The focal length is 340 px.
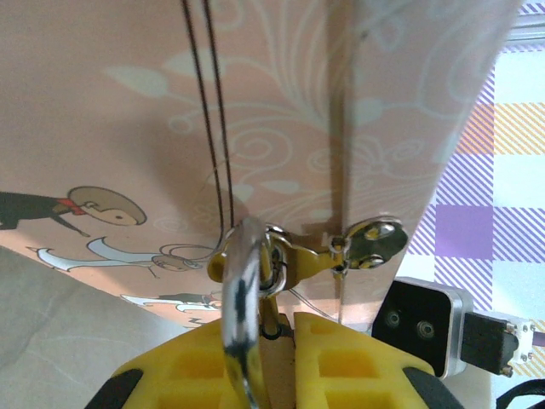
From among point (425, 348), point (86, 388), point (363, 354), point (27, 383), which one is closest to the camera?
point (363, 354)

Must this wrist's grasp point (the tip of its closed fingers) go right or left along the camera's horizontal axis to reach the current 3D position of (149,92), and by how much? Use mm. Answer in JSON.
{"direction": "left", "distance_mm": 18}

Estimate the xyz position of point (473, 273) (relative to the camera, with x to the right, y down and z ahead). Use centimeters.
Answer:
(34.0, 11.3, 54.8)

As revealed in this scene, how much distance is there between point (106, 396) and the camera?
0.06 m

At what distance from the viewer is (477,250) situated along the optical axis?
55.0 cm

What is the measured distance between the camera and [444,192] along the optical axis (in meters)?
0.57

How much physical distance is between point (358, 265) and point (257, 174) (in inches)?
1.55

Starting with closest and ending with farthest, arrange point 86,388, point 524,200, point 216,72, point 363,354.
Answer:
point 216,72 → point 363,354 → point 86,388 → point 524,200

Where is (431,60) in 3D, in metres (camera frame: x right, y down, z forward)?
(0.021, -0.019, 0.043)

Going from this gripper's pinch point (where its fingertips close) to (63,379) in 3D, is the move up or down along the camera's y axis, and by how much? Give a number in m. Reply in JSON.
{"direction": "down", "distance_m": 0.031}

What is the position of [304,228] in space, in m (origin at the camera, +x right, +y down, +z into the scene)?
(0.008, 0.005, 0.077)

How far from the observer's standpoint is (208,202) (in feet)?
0.23

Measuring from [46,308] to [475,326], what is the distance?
181 millimetres

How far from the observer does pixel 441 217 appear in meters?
0.57

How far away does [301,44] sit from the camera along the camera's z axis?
43 millimetres

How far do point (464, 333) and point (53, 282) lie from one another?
0.584ft

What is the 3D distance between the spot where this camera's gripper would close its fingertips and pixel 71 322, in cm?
8.6

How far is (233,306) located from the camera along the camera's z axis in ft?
0.18

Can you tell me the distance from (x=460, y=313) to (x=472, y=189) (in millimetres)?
484

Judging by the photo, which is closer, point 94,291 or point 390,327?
point 94,291

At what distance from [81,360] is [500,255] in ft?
2.01

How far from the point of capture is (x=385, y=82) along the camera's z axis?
0.05 metres

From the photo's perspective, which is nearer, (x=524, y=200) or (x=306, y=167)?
(x=306, y=167)

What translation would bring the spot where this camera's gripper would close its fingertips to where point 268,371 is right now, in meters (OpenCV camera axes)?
(-0.001, 0.004, -0.015)

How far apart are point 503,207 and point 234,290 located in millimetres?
633

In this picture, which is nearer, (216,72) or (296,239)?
(216,72)

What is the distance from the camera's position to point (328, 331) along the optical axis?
0.08m
